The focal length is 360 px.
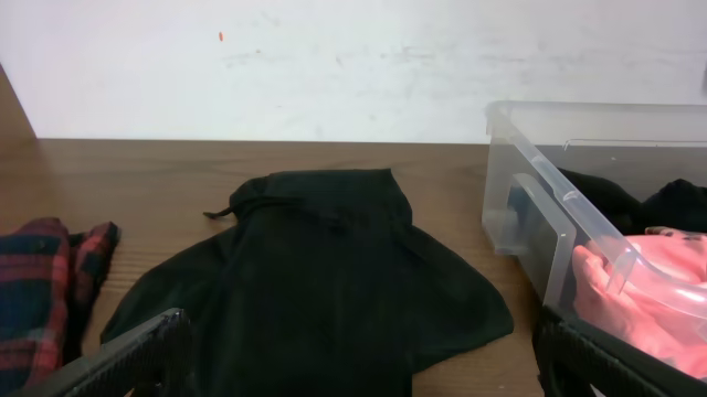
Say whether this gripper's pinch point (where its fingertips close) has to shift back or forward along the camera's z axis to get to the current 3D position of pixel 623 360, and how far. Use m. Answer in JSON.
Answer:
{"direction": "back", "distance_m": 0.030}

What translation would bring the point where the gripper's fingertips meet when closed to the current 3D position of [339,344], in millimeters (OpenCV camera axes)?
(-10, 69, 158)

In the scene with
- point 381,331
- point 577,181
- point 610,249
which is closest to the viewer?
point 610,249

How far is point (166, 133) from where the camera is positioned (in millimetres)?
593

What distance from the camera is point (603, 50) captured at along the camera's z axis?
51.2 centimetres

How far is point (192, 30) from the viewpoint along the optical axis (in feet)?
1.655

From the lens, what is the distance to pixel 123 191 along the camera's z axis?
462 mm

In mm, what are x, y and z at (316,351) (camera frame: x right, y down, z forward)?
(-27, 105, 247)

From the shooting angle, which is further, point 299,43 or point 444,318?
point 299,43

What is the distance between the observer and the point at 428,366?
0.852 feet

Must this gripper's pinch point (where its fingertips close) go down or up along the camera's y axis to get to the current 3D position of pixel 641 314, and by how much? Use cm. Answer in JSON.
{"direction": "down", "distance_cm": 2.8}

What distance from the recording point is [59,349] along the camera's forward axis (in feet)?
0.765

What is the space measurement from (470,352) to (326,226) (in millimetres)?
167

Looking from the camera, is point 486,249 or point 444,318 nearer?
point 444,318

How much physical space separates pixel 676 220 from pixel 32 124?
885 millimetres

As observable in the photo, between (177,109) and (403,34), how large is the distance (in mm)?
370

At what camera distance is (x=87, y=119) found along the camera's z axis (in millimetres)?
579

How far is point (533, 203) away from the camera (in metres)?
0.299

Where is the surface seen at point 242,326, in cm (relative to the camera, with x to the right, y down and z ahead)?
(-8.1, 9.1, 25.6)

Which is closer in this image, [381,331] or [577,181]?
[381,331]

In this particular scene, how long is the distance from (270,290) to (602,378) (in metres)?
0.250

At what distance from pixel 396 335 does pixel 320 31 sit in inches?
16.58

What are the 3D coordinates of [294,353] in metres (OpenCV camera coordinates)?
(-0.042, 0.105, 0.244)

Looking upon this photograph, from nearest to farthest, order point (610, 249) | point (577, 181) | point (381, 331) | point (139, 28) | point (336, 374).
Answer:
1. point (610, 249)
2. point (336, 374)
3. point (381, 331)
4. point (577, 181)
5. point (139, 28)

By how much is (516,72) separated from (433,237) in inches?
12.29

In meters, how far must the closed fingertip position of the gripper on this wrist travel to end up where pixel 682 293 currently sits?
0.181

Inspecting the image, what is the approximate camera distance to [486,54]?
1.700ft
